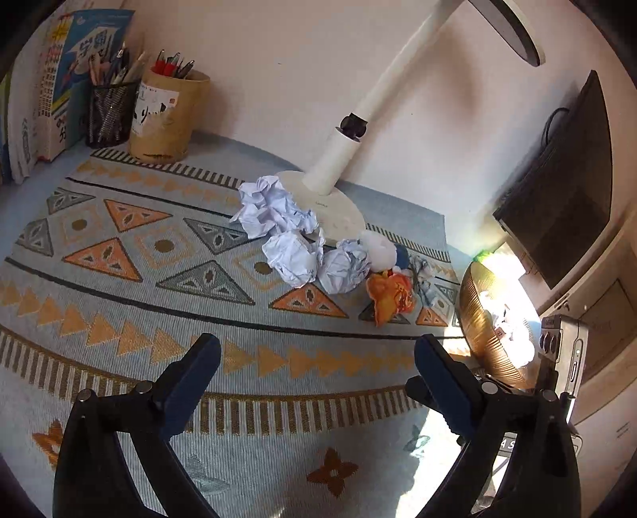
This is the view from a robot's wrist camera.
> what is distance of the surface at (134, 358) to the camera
The depth is 12.3cm.
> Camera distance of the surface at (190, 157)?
I'd estimate 29.1cm.
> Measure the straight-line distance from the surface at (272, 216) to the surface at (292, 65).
Approximately 24.0cm.
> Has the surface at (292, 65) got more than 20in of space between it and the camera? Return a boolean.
false
